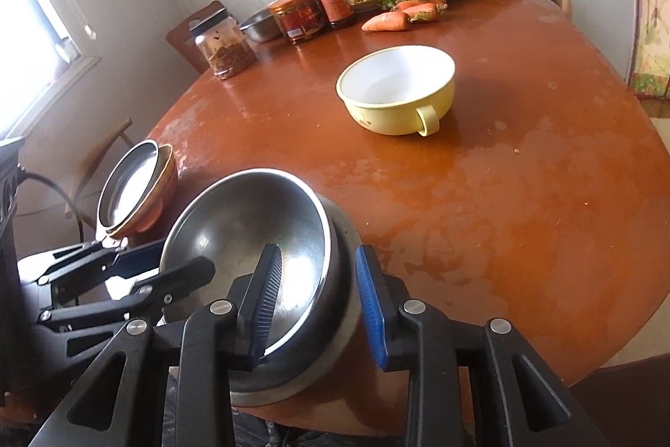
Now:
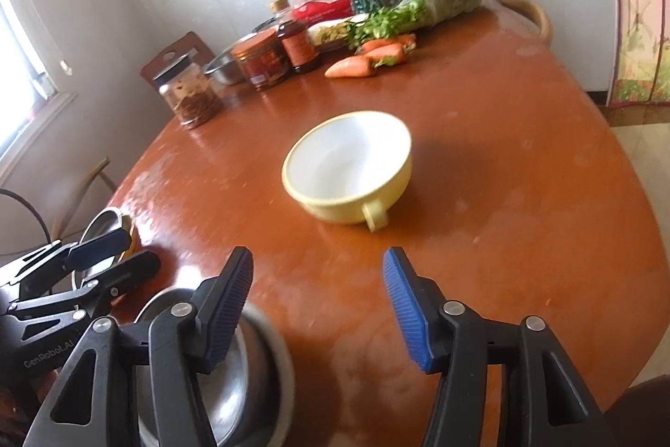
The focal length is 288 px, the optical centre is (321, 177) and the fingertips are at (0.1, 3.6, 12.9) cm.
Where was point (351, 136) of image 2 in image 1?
[397, 66]
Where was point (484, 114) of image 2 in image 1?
[512, 61]
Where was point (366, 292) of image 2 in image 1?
[419, 194]
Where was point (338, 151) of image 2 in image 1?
[383, 78]
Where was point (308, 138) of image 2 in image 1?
[358, 64]
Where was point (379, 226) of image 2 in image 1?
[431, 131]
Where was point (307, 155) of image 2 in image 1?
[357, 77]
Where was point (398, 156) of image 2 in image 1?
[445, 73]
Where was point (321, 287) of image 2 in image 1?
[374, 191]
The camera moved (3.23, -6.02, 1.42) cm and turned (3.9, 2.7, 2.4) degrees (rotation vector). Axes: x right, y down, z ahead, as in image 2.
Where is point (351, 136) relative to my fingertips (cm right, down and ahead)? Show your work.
In image 1: (397, 66)
Lens distortion: too large to triangulate
Estimated depth ≈ 28.1 cm
Right of the camera = (x - centre x) × depth / focal length = (351 - 321) × 28.1 / 288 = 2.9 cm
Down from the camera = (y - centre y) × depth / focal length = (136 - 177) × 28.1 / 288 = -4.0 cm
Offset = (right, down, depth) - fingertips = (2.9, -4.0, 28.1) - (0.1, 3.6, 12.9) = (2.8, -7.6, 15.2) cm
Between the fingers? no
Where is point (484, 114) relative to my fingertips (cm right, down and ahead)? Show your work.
In image 1: (512, 61)
Lens distortion: too large to triangulate
Estimated depth ≈ 27.5 cm
Right of the camera ≈ 18.0 cm
Down from the camera ≈ -7.0 cm
Offset = (right, down, depth) - fingertips = (18.0, -7.0, 27.5) - (0.1, 3.6, 12.9) = (17.9, -10.6, 14.6) cm
Between the fingers? no
